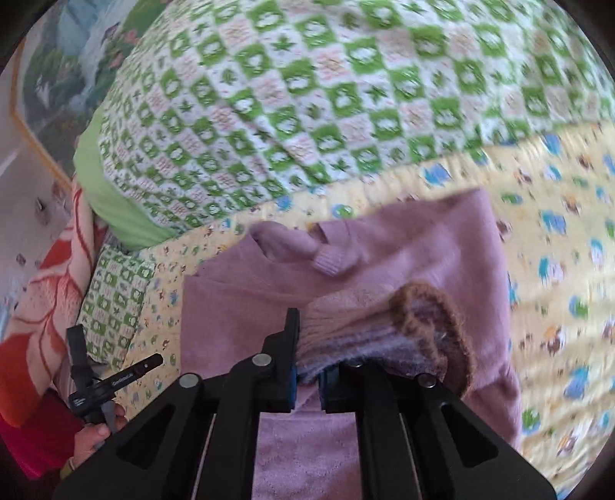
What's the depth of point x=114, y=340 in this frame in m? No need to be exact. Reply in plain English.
In this image, the depth of point x=114, y=340 is roughly 0.44 m.

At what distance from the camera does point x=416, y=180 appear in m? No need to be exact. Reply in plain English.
The camera is separated from point x=416, y=180 by 0.26 m.

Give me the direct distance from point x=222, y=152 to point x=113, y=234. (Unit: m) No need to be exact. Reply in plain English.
The distance from point x=222, y=152 to point x=113, y=234 is 0.55 m.

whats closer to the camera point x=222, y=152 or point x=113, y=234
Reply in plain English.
Between point x=222, y=152 and point x=113, y=234, the lens is nearest to point x=222, y=152.

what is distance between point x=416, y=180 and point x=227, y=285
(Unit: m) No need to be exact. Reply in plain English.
Going straight from point x=416, y=180 to point x=227, y=285 covers 0.28 m.

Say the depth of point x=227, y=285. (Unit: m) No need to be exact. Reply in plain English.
By my estimate, point x=227, y=285 is 0.30 m from the camera.

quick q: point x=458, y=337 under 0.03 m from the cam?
No.

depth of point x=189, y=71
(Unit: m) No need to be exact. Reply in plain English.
Measured from the camera, point x=189, y=71 is 0.21 m away.

